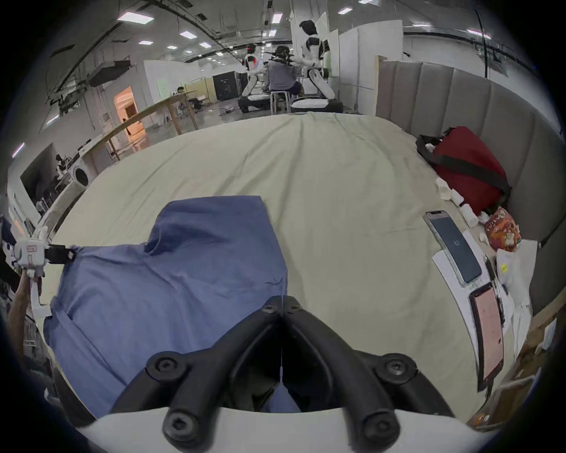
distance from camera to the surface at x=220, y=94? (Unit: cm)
Approximately 529 centimetres
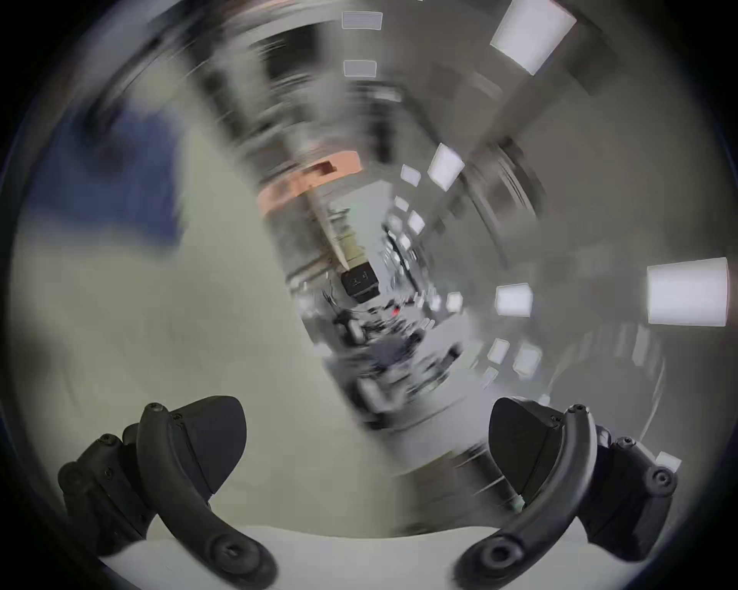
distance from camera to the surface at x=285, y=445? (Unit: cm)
Approximately 41 centimetres
